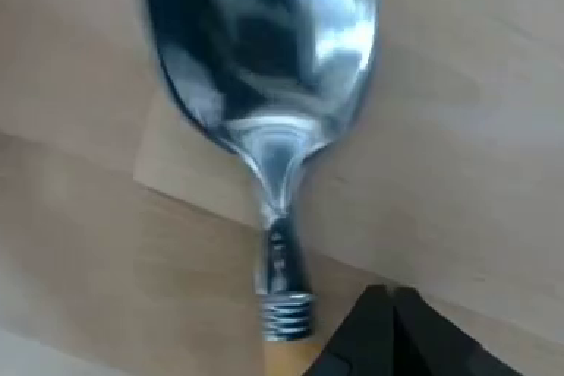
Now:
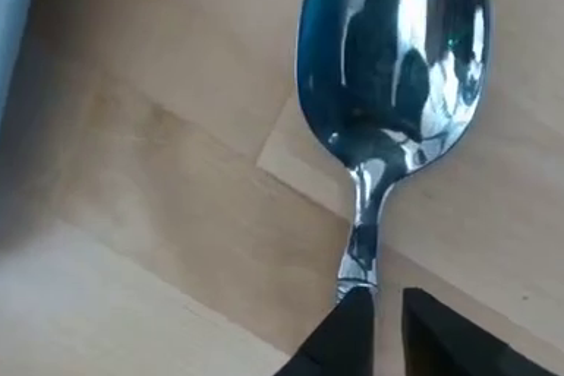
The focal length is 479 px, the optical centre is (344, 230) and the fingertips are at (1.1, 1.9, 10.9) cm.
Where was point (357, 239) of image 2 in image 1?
[281, 239]
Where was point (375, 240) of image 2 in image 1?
[298, 241]
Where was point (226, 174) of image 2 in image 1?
[98, 199]
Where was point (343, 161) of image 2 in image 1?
[235, 152]
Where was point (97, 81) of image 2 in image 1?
out of view
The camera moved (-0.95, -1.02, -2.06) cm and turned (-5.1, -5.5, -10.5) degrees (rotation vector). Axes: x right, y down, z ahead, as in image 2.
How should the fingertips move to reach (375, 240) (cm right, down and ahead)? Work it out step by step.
Match in image 1: (298, 241)
Lens distortion: small
Without the rotation = (298, 241) rotated by (5.1, 5.5, 10.5) degrees = (347, 194)
Parallax in y = 194 - 240 = -46 px
Pixels from centre = 194 - 230 = -36 px
Depth = (focal length · move down - pixels from centre · move ahead) / parallax = (479 · (-1.02) - (-36) · (-2.06)) / (-46) = (-488.58 - 74.16) / (-46) = -562.74 / (-46) = 12.2 cm
Right of the camera = (x - centre x) · depth / focal length = (375 - 344) · 12.2 / 479 = 0.8 cm
Down from the camera = (y - centre y) · depth / focal length = (240 - 230) · 12.2 / 479 = 0.3 cm
Offset = (right, down, depth) - fingertips = (0.8, 0.3, 12.2) - (1.1, 1.9, 10.9) = (-0.3, -1.6, 1.3) cm
Would the fingertips close on that exact spot? no
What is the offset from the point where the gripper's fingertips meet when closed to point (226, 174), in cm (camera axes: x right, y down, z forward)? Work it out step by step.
Match in image 1: (98, 199)
Lens distortion: small
Without the rotation = (98, 199) rotated by (5.1, 5.5, 10.5) degrees = (164, 119)
Parallax in x = 164 - 226 = -62 px
Pixels from centre = 164 - 344 = -180 px
Depth = (focal length · move right - pixels from centre · move ahead) / parallax = (479 · (-0.95) - (-180) · (-2.06)) / (-62) = (-455.05 - 370.8) / (-62) = -825.85 / (-62) = 13.3 cm
Right of the camera = (x - centre x) · depth / focal length = (226 - 344) · 13.3 / 479 = -3.3 cm
Down from the camera = (y - centre y) · depth / focal length = (174 - 230) · 13.3 / 479 = -1.6 cm
Offset = (right, down, depth) - fingertips = (-3.3, -1.6, 13.3) - (1.1, 1.9, 10.9) = (-4.4, -3.5, 2.4) cm
Would the fingertips close on that exact spot? no
